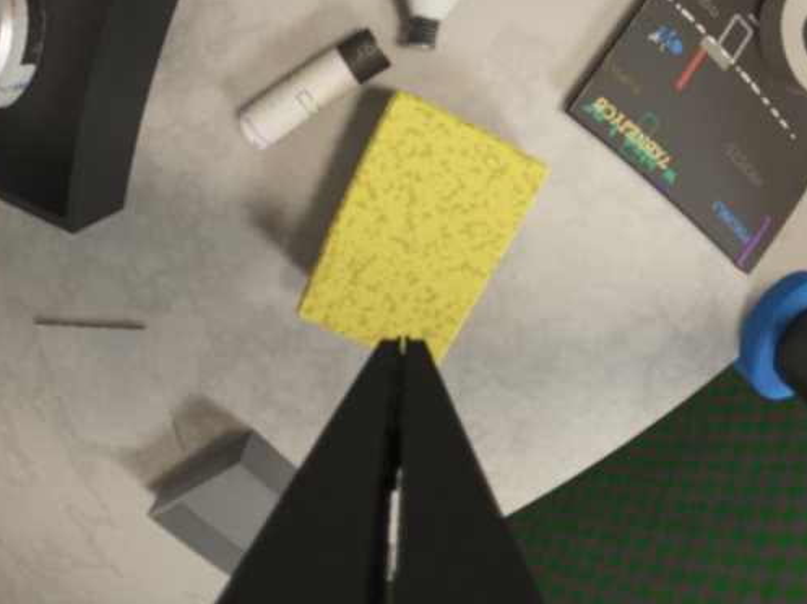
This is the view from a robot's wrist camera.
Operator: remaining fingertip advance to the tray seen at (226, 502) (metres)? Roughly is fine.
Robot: 0.11
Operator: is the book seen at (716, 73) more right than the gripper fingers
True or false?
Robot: true
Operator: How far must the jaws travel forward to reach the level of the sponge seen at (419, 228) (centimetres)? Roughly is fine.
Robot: 8
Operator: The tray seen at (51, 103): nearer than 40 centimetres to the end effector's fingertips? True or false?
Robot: true
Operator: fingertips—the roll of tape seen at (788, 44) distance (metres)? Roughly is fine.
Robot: 0.23
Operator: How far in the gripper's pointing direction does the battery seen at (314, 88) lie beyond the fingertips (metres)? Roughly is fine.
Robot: 0.10
